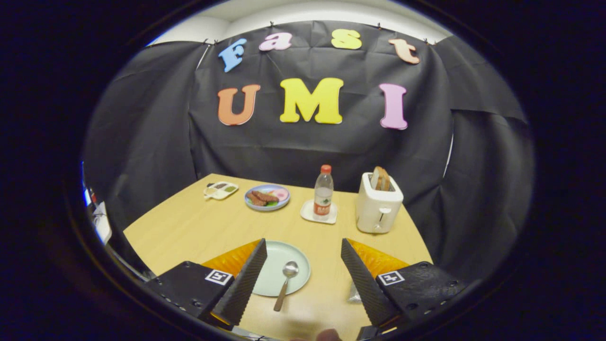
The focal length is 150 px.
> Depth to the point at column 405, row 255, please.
approximately 322 mm
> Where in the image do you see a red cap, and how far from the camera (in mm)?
column 325, row 169, 455 mm
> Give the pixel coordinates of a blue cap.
blue cap not found
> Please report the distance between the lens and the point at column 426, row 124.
approximately 626 mm
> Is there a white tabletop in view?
no
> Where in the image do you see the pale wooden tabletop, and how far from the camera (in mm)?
column 198, row 227, 417 mm
